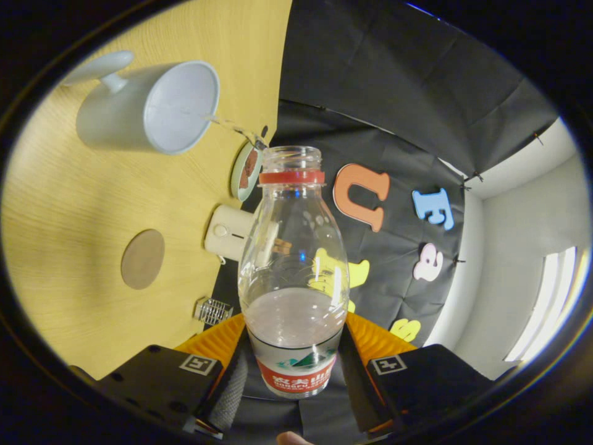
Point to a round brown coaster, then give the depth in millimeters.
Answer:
(142, 259), 258 millimeters

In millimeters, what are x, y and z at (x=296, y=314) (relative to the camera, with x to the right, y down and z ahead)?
(0, 50, 87)

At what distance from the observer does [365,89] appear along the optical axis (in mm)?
754

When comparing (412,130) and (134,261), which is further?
(412,130)

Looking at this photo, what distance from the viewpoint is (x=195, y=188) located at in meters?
0.377

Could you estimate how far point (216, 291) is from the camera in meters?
0.723

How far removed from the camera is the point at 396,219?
3.153ft

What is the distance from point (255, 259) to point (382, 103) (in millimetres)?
1135

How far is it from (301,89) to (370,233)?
2.940 feet

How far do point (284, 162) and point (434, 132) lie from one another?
50.89 inches

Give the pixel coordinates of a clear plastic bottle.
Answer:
(292, 247)

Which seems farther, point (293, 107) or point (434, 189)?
point (434, 189)

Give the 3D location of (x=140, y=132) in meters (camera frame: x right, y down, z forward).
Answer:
(-0.074, -0.050, 0.065)

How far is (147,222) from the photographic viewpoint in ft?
0.846

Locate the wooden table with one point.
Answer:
(79, 204)

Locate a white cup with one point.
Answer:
(153, 108)

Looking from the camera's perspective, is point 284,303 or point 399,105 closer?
point 284,303

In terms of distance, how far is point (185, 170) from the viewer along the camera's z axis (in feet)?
1.042

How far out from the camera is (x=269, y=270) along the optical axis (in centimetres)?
9.1

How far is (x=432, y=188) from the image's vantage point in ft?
3.513

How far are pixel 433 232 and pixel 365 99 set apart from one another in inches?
37.39
